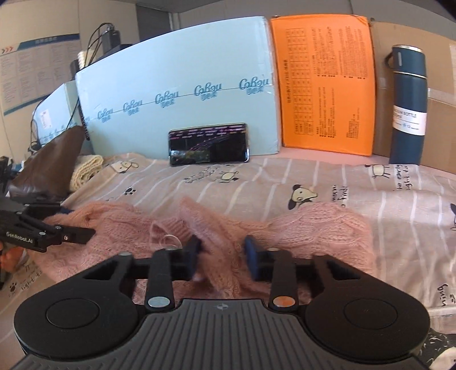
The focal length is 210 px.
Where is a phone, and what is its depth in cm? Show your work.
Pixel: (209, 148)
Opposite edges: (207, 126), (209, 163)
Apparent size = √((209 − 207)² + (163 − 126)²) = 37 px
Actual size ≈ 7.2 cm
Depth = focal length × actual size ÷ apparent size = 210 × 7.2 ÷ 37 = 40.9 cm
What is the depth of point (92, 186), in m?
0.357
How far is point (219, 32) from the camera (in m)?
0.306
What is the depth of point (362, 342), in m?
0.034
